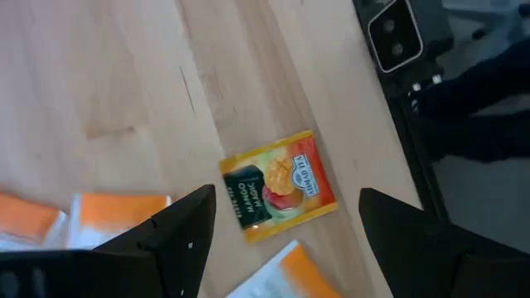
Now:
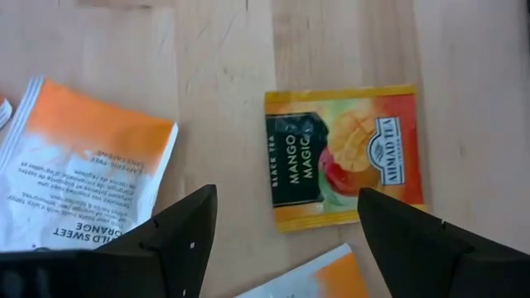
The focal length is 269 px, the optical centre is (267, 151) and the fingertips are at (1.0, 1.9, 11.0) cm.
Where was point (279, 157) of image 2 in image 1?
[238, 198]
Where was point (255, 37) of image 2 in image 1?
[203, 127]
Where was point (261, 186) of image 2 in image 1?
[231, 219]
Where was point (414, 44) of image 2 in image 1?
[305, 103]
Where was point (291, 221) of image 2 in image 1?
[256, 235]
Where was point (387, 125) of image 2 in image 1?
[299, 160]
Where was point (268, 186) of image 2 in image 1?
[236, 218]
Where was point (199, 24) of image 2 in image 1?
[166, 131]
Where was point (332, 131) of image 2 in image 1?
[265, 173]
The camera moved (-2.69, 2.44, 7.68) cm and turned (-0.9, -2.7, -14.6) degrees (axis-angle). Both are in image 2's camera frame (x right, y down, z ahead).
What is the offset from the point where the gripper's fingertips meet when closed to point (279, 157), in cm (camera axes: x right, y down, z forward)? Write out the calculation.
Match in image 1: (238, 198)
Lens distortion: small
With the camera's turn undone = (238, 198) rotated by (0.9, 2.7, 14.6) degrees = (240, 186)
Shift in x = 240 - 279 = -39 px
Pixels from centre = 240 - 267 = -27 px
Depth = (focal length * move right - pixels from centre * move ahead) / shift = (269 * (-2.69) - (-27) * 7.68) / (-39) = (-723.61 - (-207.36)) / (-39) = -516.25 / (-39) = 13.2 cm
Right of the camera = (x - centre x) * depth / focal length = (279 - 267) * 13.2 / 269 = 0.6 cm
Down from the camera = (y - centre y) * depth / focal length = (157 - 151) * 13.2 / 269 = 0.3 cm
Offset = (right, down, depth) - fingertips = (0.6, 0.3, 13.2) - (1.0, 1.9, 11.0) = (-0.4, -1.6, 2.2) cm
Would closing now pinch that exact spot? no
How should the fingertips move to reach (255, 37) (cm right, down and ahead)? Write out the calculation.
Match in image 1: (203, 127)
Lens distortion: small
With the camera's turn undone = (203, 127) rotated by (0.9, 2.7, 14.6) degrees = (225, 109)
Shift in y = 109 - 37 = 72 px
Pixels from centre = 109 - 151 = -42 px
Depth = (focal length * move down - pixels from centre * move ahead) / shift = (269 * 2.44 - (-42) * 7.68) / 72 = (656.36 - (-322.56)) / 72 = 978.92 / 72 = 13.6 cm
Right of the camera = (x - centre x) * depth / focal length = (255 - 267) * 13.6 / 269 = -0.6 cm
Down from the camera = (y - centre y) * depth / focal length = (37 - 151) * 13.6 / 269 = -5.8 cm
Offset = (right, down, depth) - fingertips = (-0.6, -5.8, 13.6) - (1.0, 1.9, 11.0) = (-1.6, -7.7, 2.6) cm
Would closing now pinch that exact spot? no
